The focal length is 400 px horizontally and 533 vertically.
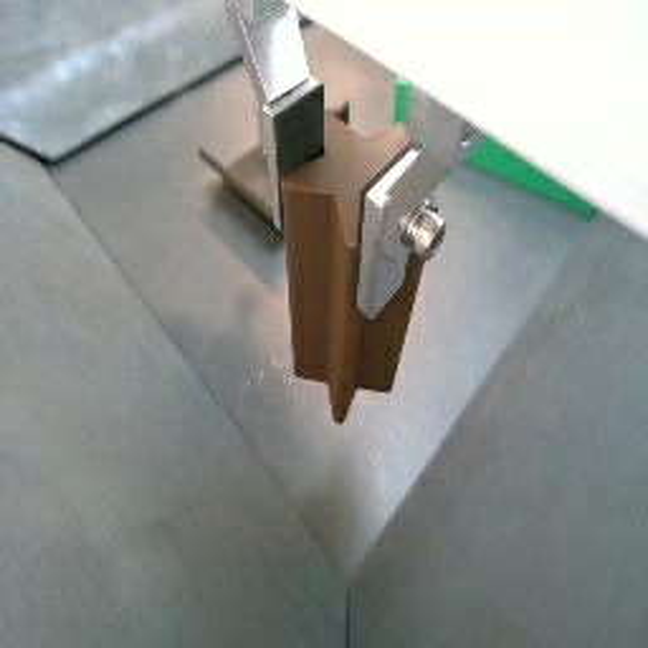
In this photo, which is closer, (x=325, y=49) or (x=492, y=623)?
(x=492, y=623)

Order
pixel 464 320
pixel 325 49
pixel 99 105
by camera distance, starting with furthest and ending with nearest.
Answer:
1. pixel 325 49
2. pixel 99 105
3. pixel 464 320

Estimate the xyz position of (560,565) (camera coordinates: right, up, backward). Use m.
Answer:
(0.099, -0.074, -0.159)

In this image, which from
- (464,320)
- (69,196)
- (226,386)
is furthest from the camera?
(69,196)

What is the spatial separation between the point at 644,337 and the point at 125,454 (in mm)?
294

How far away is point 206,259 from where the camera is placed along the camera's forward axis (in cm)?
39.0

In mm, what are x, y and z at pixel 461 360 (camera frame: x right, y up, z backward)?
(117, -22, -317)

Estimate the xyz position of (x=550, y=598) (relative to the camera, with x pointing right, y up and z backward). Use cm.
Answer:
(9.1, -8.0, -15.2)

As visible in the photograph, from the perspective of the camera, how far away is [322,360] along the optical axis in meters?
0.186

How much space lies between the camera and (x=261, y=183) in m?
0.434

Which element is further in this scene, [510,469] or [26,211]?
[26,211]

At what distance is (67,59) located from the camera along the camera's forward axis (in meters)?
0.499

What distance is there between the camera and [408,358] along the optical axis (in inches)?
12.67

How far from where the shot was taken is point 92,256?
364 millimetres

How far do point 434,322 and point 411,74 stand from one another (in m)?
0.278

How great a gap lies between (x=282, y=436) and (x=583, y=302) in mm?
233

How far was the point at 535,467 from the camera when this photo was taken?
204mm

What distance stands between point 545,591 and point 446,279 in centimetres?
23.5

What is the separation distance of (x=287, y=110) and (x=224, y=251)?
0.282m

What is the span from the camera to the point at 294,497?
0.270 meters

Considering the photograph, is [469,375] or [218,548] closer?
[218,548]

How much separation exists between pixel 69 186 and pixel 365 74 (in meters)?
0.402

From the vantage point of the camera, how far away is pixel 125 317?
31.6cm
